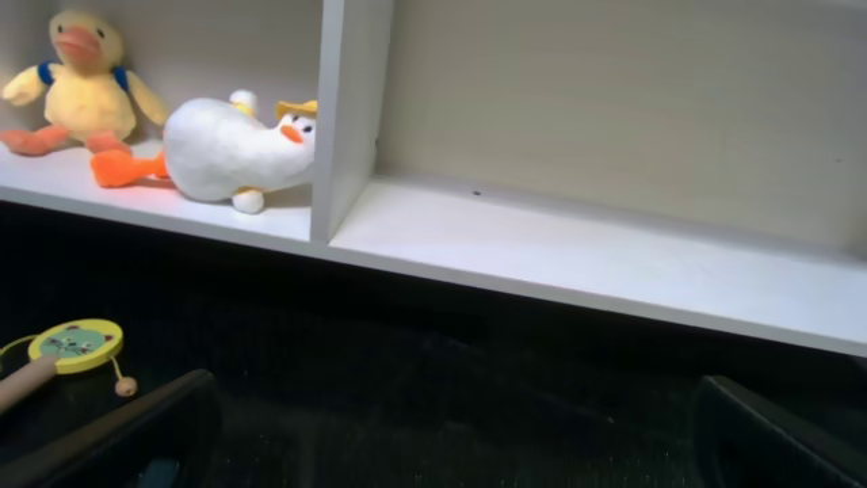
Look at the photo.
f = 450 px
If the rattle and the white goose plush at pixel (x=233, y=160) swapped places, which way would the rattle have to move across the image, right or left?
right

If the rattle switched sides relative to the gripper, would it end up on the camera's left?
no

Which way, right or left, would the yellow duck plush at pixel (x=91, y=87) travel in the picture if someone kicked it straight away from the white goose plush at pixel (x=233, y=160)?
left

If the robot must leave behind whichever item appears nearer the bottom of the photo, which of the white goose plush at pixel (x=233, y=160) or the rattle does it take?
the white goose plush

